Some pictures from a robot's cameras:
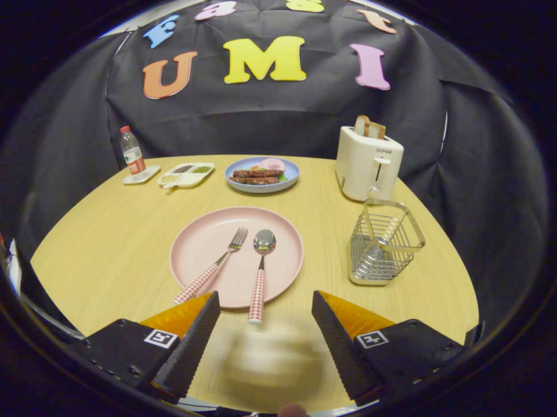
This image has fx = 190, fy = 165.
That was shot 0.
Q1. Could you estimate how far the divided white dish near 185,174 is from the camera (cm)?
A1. 49.9

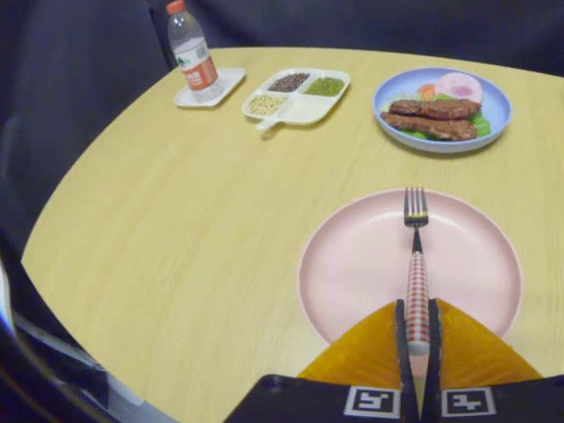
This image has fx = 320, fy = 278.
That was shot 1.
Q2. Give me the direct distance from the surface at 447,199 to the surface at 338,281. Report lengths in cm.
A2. 14.3

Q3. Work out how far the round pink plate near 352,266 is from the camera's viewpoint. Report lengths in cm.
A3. 29.9

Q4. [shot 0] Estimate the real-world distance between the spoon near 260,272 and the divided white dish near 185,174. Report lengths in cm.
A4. 42.2

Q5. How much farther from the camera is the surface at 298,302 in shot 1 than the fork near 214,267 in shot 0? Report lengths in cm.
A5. 7.0

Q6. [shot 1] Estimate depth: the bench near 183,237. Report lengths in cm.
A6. 39.4

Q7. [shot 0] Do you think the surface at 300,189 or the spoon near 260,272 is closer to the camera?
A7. spoon near 260,272

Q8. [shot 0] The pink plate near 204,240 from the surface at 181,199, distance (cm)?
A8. 18.9

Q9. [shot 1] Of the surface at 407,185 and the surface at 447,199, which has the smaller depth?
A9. surface at 447,199

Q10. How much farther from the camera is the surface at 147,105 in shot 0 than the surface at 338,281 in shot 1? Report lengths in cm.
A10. 31.6

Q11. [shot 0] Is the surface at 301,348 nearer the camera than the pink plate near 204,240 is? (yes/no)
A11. yes

